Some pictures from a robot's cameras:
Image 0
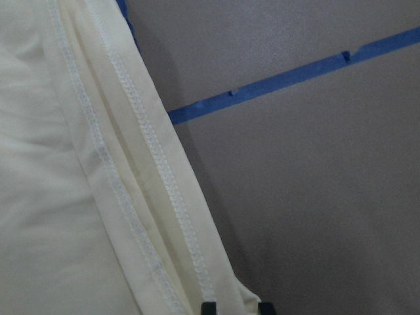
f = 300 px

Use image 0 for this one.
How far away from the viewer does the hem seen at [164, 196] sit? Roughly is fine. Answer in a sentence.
The depth at the hem seen at [164, 196] is 174 millimeters.

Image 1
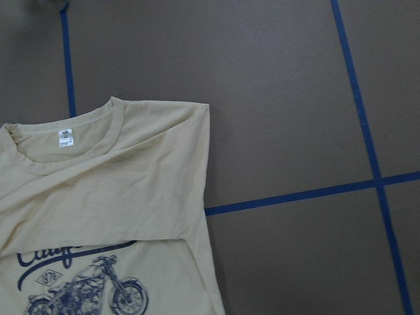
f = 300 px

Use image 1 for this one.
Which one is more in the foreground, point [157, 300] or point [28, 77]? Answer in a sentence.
Checking point [157, 300] against point [28, 77], the one with less depth is point [157, 300].

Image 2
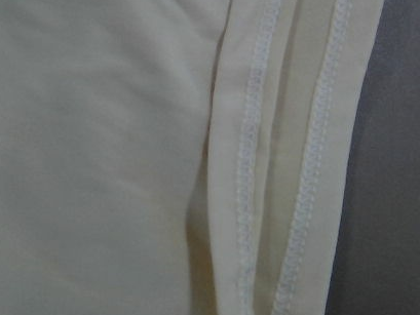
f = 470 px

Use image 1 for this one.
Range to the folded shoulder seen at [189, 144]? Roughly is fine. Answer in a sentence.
Relative to the camera, the folded shoulder seen at [189, 144] sits at a depth of 416 millimeters.

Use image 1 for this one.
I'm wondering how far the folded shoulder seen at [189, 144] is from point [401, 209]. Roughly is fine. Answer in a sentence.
The real-world distance between point [401, 209] and the folded shoulder seen at [189, 144] is approximately 282 millimeters.

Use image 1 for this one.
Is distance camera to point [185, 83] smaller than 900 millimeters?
yep

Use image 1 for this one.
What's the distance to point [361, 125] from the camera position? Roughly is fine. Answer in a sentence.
Relative to the camera, point [361, 125] sits at a depth of 399 millimeters.

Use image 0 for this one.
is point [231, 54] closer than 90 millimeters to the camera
nope

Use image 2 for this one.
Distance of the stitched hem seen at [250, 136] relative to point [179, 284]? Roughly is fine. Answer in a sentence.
The segment joining point [179, 284] and the stitched hem seen at [250, 136] has a length of 62 millimeters.

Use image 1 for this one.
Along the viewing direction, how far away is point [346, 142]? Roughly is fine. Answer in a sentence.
Point [346, 142] sits 398 millimeters from the camera.

